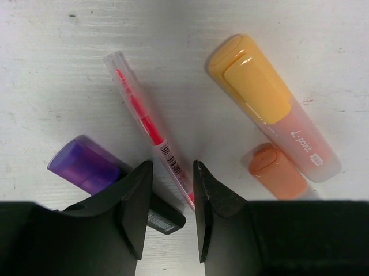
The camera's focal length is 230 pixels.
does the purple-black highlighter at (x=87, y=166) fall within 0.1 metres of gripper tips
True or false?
true

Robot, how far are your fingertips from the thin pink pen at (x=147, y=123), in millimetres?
about 37 millimetres

